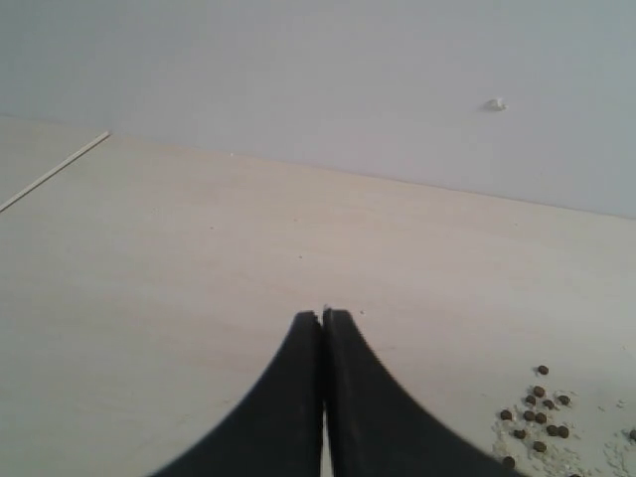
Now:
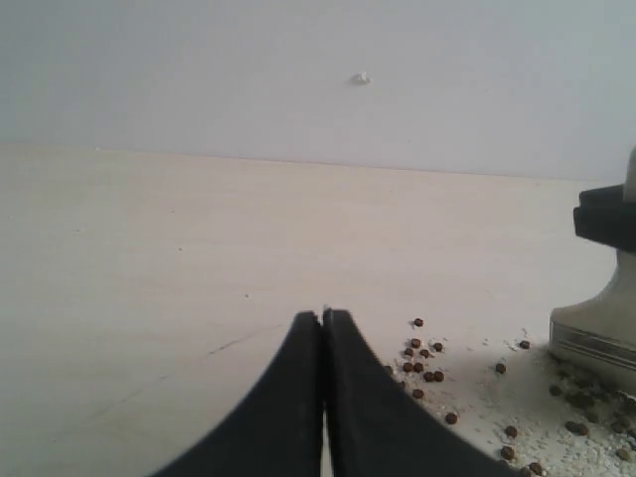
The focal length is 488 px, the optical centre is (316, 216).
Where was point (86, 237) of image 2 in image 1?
[218, 235]
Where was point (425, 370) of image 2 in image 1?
[549, 422]
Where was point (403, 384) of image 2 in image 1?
[524, 433]
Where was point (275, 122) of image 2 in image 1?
[400, 143]
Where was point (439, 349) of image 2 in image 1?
[566, 402]
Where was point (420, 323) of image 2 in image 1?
[545, 371]
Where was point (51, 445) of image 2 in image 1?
[179, 426]
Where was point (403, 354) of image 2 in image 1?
[525, 401]
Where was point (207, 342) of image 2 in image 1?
hidden
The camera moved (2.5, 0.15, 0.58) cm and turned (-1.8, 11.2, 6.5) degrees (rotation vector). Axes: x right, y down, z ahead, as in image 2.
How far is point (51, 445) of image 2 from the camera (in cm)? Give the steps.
Same point in image 1: (179, 426)
Lens distortion: small
With the camera's turn undone = (179, 426) rotated by (1.8, -11.2, -6.5) degrees = (98, 443)
Shift in x = 98 − 51 = 47 px
Pixels from centre = 98 − 316 = -218 px
Depth = (focal length × move right − pixels from centre × move ahead) / shift = (488 × 2.5 − (-218) × 0.58) / 47 = (1220 − (-126.44)) / 47 = 1346.44 / 47 = 28.6 cm
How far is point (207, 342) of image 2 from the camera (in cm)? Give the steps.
Same point in image 1: hidden, so can't triangulate
Estimated depth ≈ 38.1 cm
